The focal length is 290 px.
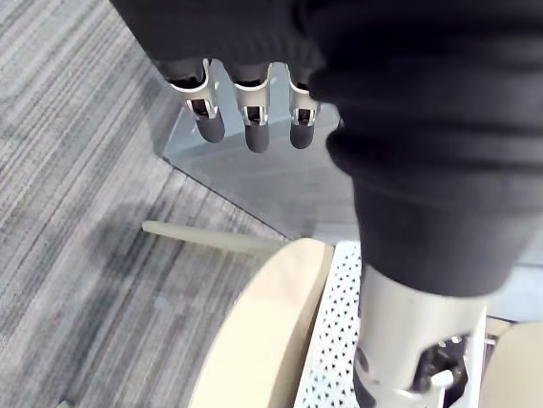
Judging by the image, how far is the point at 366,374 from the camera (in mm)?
90

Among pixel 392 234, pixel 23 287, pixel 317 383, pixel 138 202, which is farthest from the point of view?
pixel 138 202

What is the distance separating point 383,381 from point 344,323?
218 millimetres

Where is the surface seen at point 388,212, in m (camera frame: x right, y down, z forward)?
(0.025, 0.002, 0.060)

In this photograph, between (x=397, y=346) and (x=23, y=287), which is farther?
(x=23, y=287)

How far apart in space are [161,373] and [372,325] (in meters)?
0.712

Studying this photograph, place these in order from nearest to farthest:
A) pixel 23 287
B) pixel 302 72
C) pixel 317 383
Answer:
pixel 302 72 < pixel 317 383 < pixel 23 287

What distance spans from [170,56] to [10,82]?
1.865 ft

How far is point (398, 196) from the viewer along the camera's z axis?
0.057 m

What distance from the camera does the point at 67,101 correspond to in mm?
531

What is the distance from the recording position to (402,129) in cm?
5.2

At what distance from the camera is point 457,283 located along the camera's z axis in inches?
2.37

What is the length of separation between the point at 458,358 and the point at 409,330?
33mm

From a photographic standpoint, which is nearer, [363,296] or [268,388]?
[363,296]

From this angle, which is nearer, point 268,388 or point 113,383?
point 268,388

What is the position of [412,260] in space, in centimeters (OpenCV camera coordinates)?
(3.0, 1.2, 6.1)

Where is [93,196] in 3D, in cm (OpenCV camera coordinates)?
(-33.5, -1.5, 55.8)

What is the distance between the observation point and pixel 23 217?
487 millimetres

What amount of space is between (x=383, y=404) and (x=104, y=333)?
2.035 ft

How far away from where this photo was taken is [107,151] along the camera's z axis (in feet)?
1.885

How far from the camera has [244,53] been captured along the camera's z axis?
80 mm

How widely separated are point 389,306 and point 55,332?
62.9cm

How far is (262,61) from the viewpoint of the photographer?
0.083 meters
